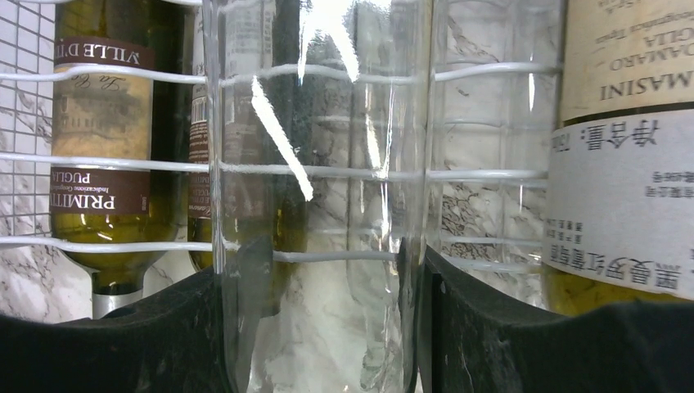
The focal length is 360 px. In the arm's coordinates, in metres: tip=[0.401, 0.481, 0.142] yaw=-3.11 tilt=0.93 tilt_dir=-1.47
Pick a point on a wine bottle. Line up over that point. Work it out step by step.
Wine bottle: pixel (198, 151)
Spot straight below the gripper: (357, 233)
Error right in the image ≈ -0.083 m
Error up in the image ≈ 0.049 m
Image right, in the arm's axes = (cos(yaw), sin(yaw)) = (cos(-3.11), sin(-3.11)) = (-1.000, -0.032)
Image up, in the arm's axes = (-sin(yaw), cos(yaw)) = (0.032, -1.000)
Move = error right × image right + error up × image up = -0.083 × (-1.000, -0.032) + 0.049 × (0.032, -1.000) = (0.085, -0.046) m
New position = tip + move = (0.401, 0.481) + (0.085, -0.046) = (0.486, 0.435) m
Length of the move = √(0.085² + (-0.046)²) = 0.097 m
Lined up already (within 0.02 m)? 0.097 ≥ 0.02, so no
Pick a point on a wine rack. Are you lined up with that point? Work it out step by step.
Wine rack: pixel (483, 69)
Spot straight below the gripper: (357, 233)
Error right in the image ≈ 0.094 m
Error up in the image ≈ 0.118 m
Image right, in the arm's axes = (cos(yaw), sin(yaw)) = (cos(-3.11), sin(-3.11)) = (-1.000, -0.032)
Image up, in the arm's axes = (-sin(yaw), cos(yaw)) = (0.032, -1.000)
Move = error right × image right + error up × image up = 0.094 × (-1.000, -0.032) + 0.118 × (0.032, -1.000) = (-0.090, -0.121) m
New position = tip + move = (0.401, 0.481) + (-0.090, -0.121) = (0.311, 0.360) m
Length of the move = √((-0.090)² + (-0.121)²) = 0.151 m
Lined up (within 0.02 m)? 0.151 ≥ 0.02, so no
